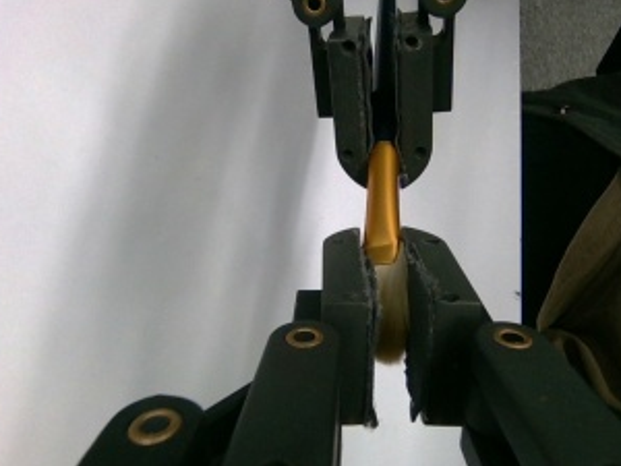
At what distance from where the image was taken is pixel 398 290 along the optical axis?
9.0 centimetres

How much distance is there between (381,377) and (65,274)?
0.477ft

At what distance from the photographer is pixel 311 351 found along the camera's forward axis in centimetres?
6.6

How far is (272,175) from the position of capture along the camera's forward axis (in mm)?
214

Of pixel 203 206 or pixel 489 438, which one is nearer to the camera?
pixel 489 438

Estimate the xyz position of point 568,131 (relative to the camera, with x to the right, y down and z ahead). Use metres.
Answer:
(0.196, -0.077, 0.329)

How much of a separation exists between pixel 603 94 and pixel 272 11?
11.45 inches

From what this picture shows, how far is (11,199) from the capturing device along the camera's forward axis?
21.5cm

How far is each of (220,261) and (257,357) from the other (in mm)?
45

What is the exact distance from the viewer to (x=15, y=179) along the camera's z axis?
8.56 inches

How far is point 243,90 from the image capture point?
227mm

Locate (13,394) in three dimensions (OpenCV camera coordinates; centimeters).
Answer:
(-12.2, 6.7, 19.2)

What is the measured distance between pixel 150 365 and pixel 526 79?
0.97 meters

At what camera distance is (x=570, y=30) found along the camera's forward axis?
0.95m

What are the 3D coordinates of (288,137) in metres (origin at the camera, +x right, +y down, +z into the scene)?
(-0.010, -0.046, 0.219)

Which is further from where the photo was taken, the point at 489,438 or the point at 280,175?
the point at 280,175

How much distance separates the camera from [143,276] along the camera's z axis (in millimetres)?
203

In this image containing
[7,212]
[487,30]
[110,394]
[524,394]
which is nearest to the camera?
[524,394]

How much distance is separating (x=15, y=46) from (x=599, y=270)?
368 mm

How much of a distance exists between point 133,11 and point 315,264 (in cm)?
16.5

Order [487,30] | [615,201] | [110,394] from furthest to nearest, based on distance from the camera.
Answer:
[615,201]
[487,30]
[110,394]

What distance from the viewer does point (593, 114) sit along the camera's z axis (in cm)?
32.9
